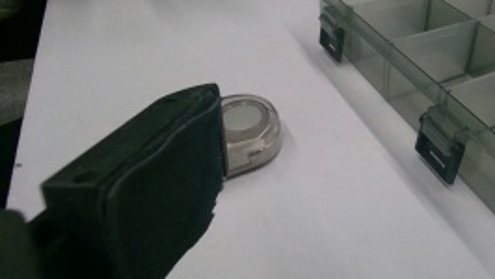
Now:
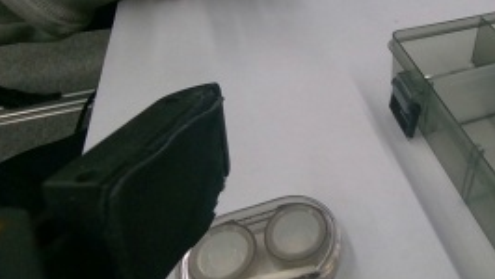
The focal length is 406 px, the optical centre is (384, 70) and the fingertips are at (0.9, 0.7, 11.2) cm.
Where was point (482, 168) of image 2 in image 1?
[394, 54]
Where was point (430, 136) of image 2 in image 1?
[357, 61]
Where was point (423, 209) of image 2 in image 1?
[351, 108]
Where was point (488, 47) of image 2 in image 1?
out of view
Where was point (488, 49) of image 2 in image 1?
out of view
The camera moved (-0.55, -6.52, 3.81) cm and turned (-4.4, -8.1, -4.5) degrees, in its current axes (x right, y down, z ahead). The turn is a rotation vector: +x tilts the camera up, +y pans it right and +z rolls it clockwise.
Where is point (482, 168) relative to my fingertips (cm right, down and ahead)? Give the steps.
Same point in image 1: (394, 54)
Lens distortion: small
Corrected for the turn = (394, 54) rotated by (4.4, 8.1, 4.5) degrees = (455, 25)
Disparity in y = 25 - 168 = -143 px
Pixels from centre = 25 - 70 = -45 px
Depth = (focal length * move down - pixels from centre * move ahead) / disparity = (406 * (-6.52) - (-45) * 3.81) / (-143) = (-2647.12 - (-171.45)) / (-143) = -2475.67 / (-143) = 17.3 cm
Right of the camera = (x - centre x) * depth / focal length = (482 - 384) * 17.3 / 406 = 4.2 cm
Down from the camera = (y - centre y) * depth / focal length = (168 - 70) * 17.3 / 406 = 4.2 cm
Offset = (right, down, depth) - fingertips = (4.2, 4.2, 17.3) - (0.9, 0.7, 11.2) = (3.3, 3.5, 6.1) cm
Is that point where the fingertips would close? no
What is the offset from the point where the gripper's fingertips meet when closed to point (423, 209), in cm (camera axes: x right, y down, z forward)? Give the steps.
Same point in image 1: (351, 108)
Lens distortion: small
Corrected for the turn = (351, 108) rotated by (4.4, 8.1, 4.5) degrees = (407, 76)
Disparity in y = 76 - 209 = -133 px
Pixels from centre = 76 - 70 = 6 px
Depth = (focal length * move down - pixels from centre * move ahead) / disparity = (406 * (-6.52) - 6 * 3.81) / (-133) = (-2647.12 - 22.86) / (-133) = -2669.98 / (-133) = 20.1 cm
Right of the camera = (x - centre x) * depth / focal length = (423 - 384) * 20.1 / 406 = 1.9 cm
Down from the camera = (y - centre y) * depth / focal length = (209 - 70) * 20.1 / 406 = 6.9 cm
Offset = (right, down, depth) - fingertips = (1.9, 6.9, 20.1) - (0.9, 0.7, 11.2) = (1.0, 6.2, 8.9) cm
Is that point where the fingertips would close? no
